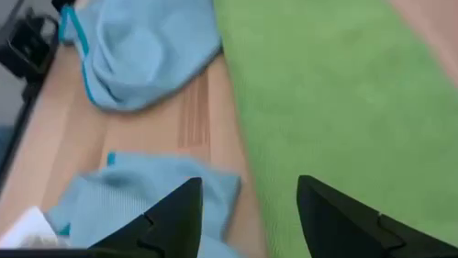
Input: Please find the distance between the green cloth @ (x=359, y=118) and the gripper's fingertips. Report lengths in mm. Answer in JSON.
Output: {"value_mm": 134}
